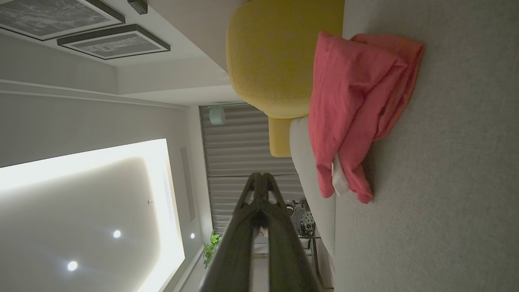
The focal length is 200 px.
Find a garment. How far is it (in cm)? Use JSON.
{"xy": [357, 109], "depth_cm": 21.1}
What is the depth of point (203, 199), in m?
4.180
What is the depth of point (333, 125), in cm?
23.9
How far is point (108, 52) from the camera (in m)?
1.495
